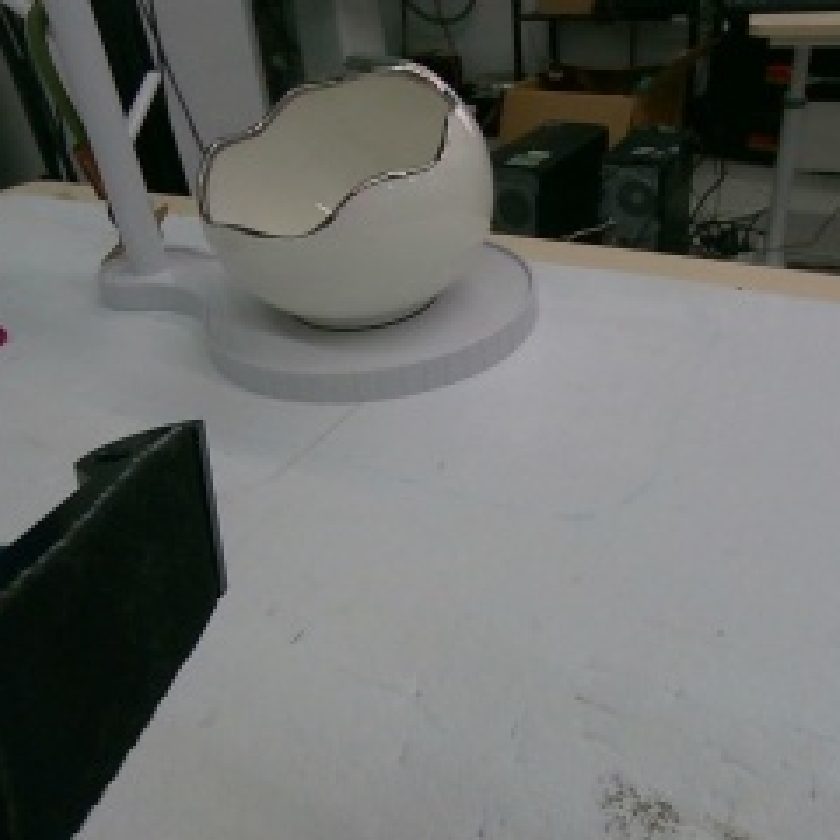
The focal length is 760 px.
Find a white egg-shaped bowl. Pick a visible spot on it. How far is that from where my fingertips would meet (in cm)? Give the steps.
Where the fingertips would meet: pixel (556, 463), depth: about 11.2 cm
White egg-shaped bowl: pixel (379, 204), depth: about 30.0 cm
Forward = object depth - fingertip depth = 30.0 - 11.2 = 18.8 cm
Right of the fingertips: about -5.5 cm
Down from the fingertips: about -9.1 cm
Total distance = sqrt(forward^2 + right^2 + down^2) = sqrt(18.8^2 + (-5.5)^2 + (-9.1)^2) = 21.6 cm
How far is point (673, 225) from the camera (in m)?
1.941
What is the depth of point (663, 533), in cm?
25.3
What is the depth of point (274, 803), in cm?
18.3
